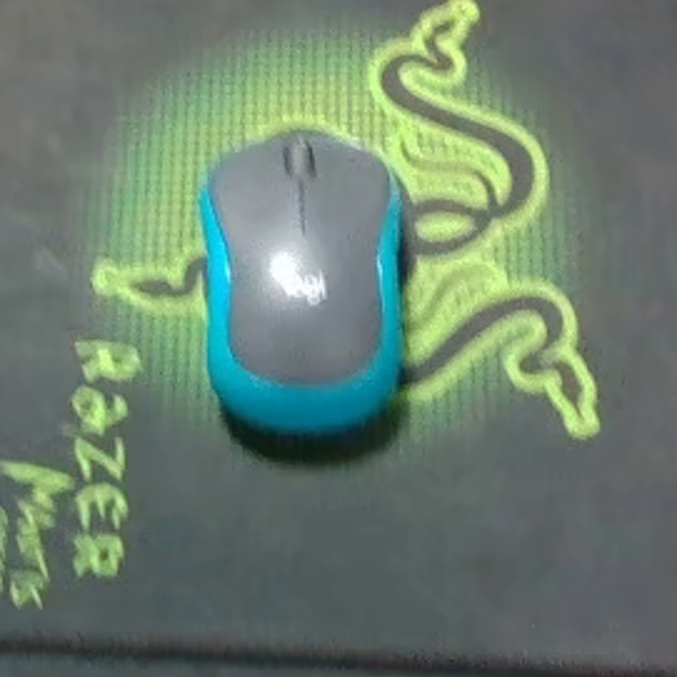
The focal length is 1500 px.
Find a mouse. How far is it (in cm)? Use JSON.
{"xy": [301, 208], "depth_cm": 42.3}
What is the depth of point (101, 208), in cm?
46.4
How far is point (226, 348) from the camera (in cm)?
41.3
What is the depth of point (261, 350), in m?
0.408
